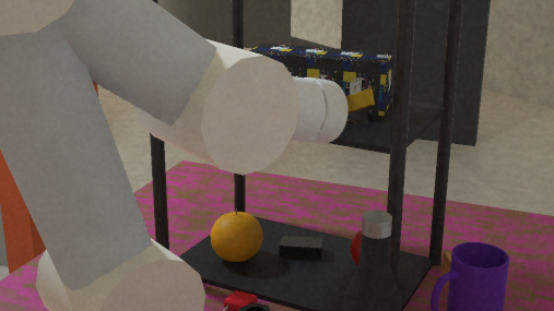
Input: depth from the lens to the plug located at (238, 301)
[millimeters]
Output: around 955 mm
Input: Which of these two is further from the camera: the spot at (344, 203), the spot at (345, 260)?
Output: the spot at (344, 203)
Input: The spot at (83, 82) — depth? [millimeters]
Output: around 546 mm
